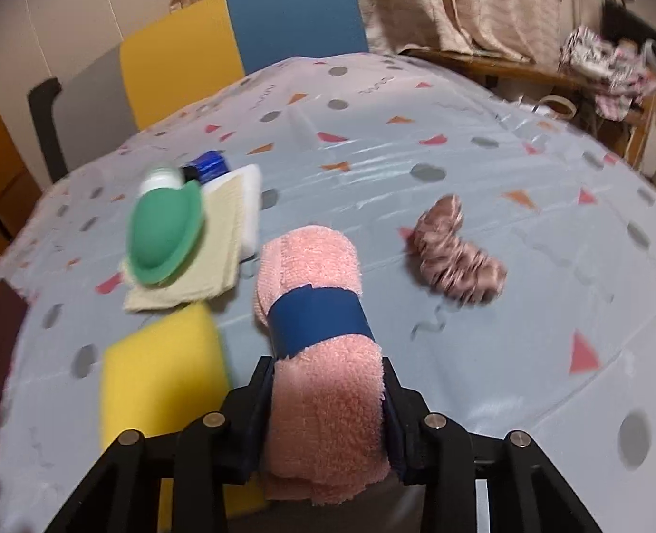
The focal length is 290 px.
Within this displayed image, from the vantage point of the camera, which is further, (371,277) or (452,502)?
(371,277)

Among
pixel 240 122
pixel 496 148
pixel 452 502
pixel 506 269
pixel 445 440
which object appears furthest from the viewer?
pixel 240 122

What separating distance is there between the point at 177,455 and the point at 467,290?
0.14 m

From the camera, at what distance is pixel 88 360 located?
0.506 feet

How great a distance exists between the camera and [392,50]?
854 mm

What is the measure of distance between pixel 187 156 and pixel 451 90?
0.40 metres

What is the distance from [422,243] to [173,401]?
146mm

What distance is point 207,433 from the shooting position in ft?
0.21

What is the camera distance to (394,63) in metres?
0.46

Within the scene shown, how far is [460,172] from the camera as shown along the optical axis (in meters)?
0.23

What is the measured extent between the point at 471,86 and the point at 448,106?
22.8 cm

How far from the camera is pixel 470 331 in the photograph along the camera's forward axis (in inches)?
5.25

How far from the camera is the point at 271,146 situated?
1.048 feet

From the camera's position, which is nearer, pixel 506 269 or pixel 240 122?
pixel 506 269

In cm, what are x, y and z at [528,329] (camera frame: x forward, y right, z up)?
(12.6, 10.7, -3.2)

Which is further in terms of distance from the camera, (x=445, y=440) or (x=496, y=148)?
(x=496, y=148)

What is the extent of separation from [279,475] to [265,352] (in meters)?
0.08

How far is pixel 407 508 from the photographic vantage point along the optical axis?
82 mm

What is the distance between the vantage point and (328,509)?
8.7 centimetres

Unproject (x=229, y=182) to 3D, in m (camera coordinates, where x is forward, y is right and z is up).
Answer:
(0.201, -0.072, 0.063)

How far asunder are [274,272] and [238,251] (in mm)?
41

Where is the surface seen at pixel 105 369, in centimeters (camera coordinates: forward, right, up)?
(11.7, -12.0, -5.3)

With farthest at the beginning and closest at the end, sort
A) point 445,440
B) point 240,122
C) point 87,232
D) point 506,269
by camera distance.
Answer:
point 240,122, point 87,232, point 506,269, point 445,440
